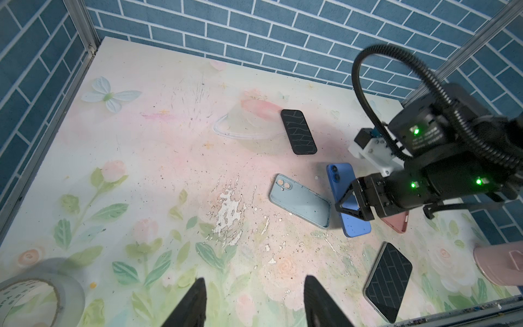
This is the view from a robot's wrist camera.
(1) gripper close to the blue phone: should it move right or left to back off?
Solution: Left.
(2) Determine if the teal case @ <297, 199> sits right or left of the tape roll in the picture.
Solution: Right.
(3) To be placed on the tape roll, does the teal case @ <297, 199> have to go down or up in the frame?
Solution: Down.
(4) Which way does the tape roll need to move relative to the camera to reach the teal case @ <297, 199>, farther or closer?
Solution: Farther.
